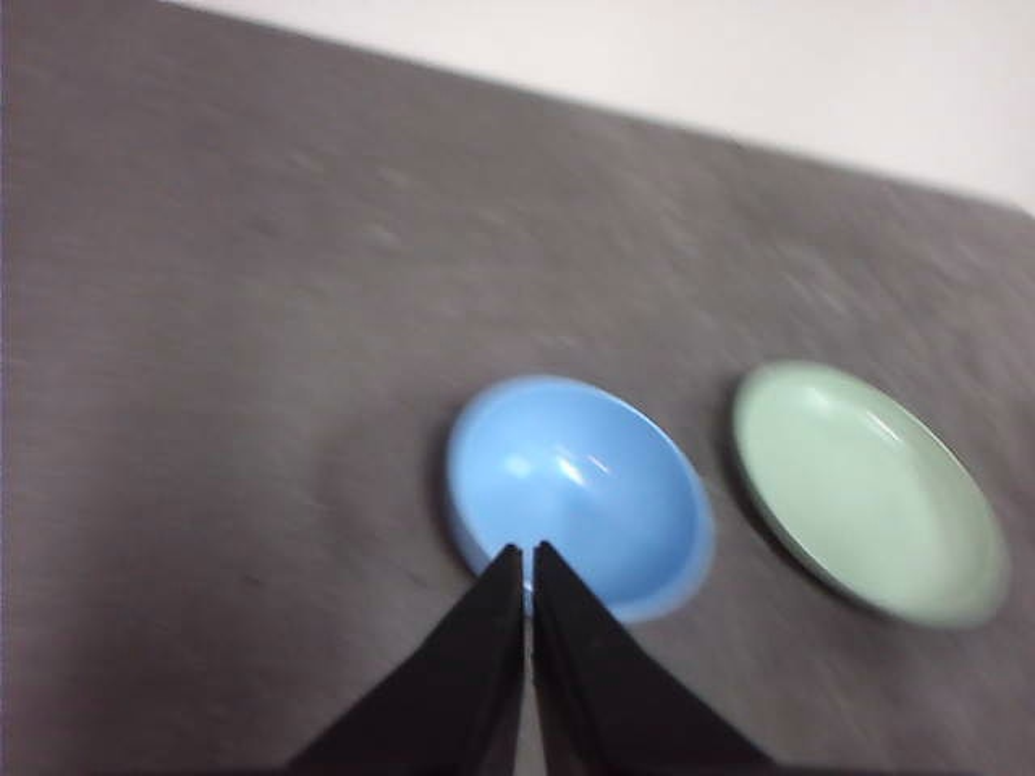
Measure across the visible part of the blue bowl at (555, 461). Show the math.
Actual span ~ 13.9 cm
Edge pixels: (448, 455), (711, 534)
Span in the image = sqrt((711 - 448)**2 + (534 - 455)**2) = 275 px
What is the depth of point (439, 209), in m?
0.550
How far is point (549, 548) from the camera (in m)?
0.116
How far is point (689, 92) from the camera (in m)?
0.785
